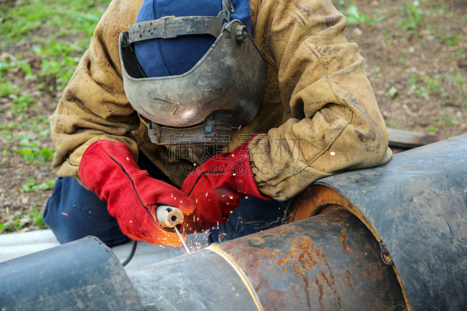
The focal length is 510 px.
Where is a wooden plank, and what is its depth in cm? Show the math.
Pixel: (410, 138)
Opposite edges: (389, 137), (443, 139)
Span in pixels = sqrt((443 - 389)^2 + (139 - 137)^2) = 54 px
Actual span: about 18.4 cm
Distance from the camera = focal length * actual span / span in pixels = 510 * 18.4 / 54 = 173.8 cm
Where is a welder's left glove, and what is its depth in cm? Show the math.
Pixel: (219, 188)
Opposite edges: (185, 231), (251, 137)
Span in pixels = sqrt((251 - 185)^2 + (231 - 137)^2) = 115 px
Actual span: about 24.9 cm
Distance from the camera = focal length * actual span / span in pixels = 510 * 24.9 / 115 = 110.4 cm
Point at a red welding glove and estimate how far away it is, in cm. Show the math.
Pixel: (131, 191)
Opposite edges: (86, 149), (180, 241)
Span in pixels = sqrt((180 - 86)^2 + (241 - 149)^2) = 132 px
Actual span: about 27.8 cm
Distance from the camera = focal length * actual span / span in pixels = 510 * 27.8 / 132 = 107.4 cm
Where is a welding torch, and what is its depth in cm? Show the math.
Pixel: (170, 219)
Opposite edges: (161, 205), (189, 252)
Span in pixels = sqrt((189 - 161)^2 + (252 - 205)^2) = 55 px
Actual span: about 10.2 cm
Distance from the camera = focal length * actual span / span in pixels = 510 * 10.2 / 55 = 94.6 cm
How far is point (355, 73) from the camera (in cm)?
100.2
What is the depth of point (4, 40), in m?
2.48
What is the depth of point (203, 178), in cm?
110.6
